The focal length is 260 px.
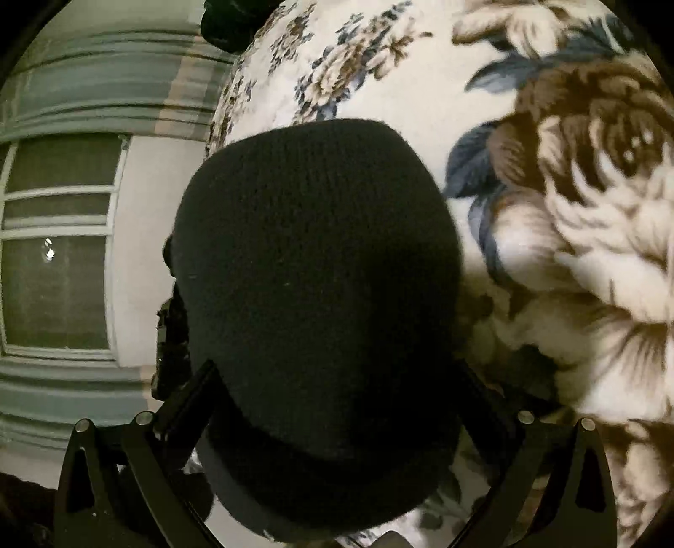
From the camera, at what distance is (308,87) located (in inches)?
10.45

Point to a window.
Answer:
(58, 252)

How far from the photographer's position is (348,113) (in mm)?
207

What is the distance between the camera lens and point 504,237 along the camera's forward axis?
0.11m

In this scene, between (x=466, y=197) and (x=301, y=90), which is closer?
(x=466, y=197)

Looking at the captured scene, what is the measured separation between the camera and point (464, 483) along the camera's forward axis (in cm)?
11.8

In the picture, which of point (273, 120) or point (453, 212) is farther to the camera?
point (273, 120)

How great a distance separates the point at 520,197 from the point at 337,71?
24.3 centimetres

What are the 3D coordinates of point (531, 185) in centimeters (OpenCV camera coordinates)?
(9.4, -4.9, 9.4)

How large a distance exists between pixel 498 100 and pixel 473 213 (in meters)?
0.07

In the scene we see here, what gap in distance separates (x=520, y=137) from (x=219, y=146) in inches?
30.41

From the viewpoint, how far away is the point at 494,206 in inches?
4.48

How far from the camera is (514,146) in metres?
0.10

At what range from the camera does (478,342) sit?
4.97 inches

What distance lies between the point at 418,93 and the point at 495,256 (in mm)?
124

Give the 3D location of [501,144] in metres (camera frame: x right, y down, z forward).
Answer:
(0.087, -0.075, 0.103)

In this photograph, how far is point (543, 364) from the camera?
0.307 ft

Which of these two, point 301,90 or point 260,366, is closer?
point 260,366
